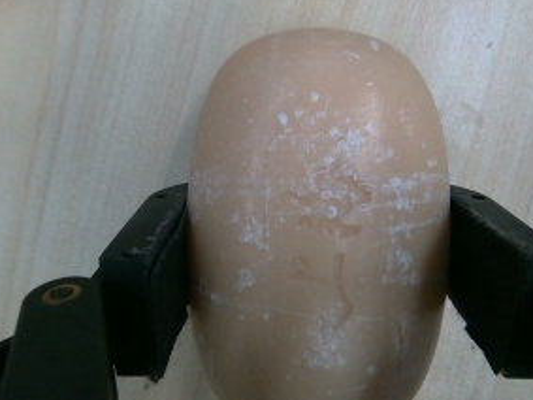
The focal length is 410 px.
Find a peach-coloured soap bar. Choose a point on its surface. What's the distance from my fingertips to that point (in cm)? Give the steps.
Where the fingertips would meet: at (313, 214), depth ≈ 11.4 cm
Peach-coloured soap bar: at (319, 178), depth ≈ 7.3 cm
Forward = object depth - fingertip depth = 7.3 - 11.4 = -4.1 cm
Right of the fingertips ≈ -0.2 cm
Down from the fingertips ≈ -0.9 cm
Total distance = sqrt(forward^2 + right^2 + down^2) = sqrt((-4.1)^2 + (-0.2)^2 + (-0.9)^2) = 4.2 cm
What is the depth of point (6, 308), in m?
0.12
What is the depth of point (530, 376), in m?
0.07
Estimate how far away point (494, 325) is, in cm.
7.4
